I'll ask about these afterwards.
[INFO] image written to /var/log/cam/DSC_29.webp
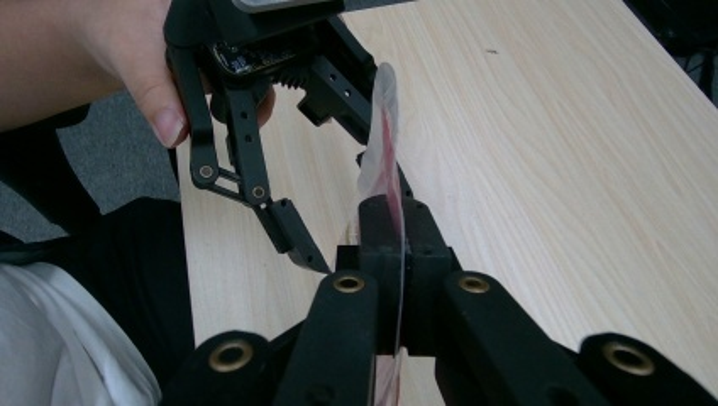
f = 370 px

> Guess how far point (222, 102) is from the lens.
16.7 centimetres.
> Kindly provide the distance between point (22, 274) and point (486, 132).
47.7 centimetres.
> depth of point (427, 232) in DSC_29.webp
8.8 centimetres.
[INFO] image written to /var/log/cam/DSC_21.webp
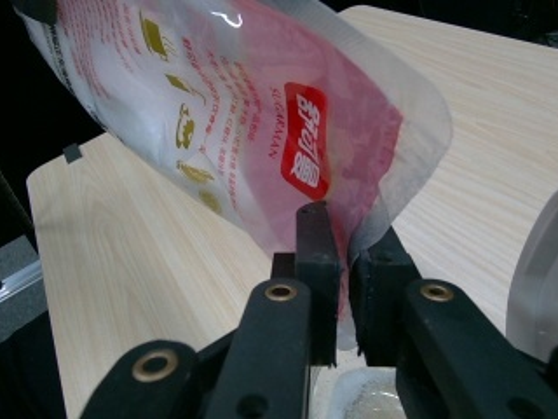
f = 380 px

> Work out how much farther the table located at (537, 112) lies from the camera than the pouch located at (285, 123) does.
24.3 centimetres.
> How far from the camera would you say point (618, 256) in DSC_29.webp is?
34.1 centimetres.
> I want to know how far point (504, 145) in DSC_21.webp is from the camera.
33.6 centimetres.
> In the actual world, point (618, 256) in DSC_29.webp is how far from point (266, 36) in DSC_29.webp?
36.0 centimetres.
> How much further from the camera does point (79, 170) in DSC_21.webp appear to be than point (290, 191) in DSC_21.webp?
37.5 centimetres.
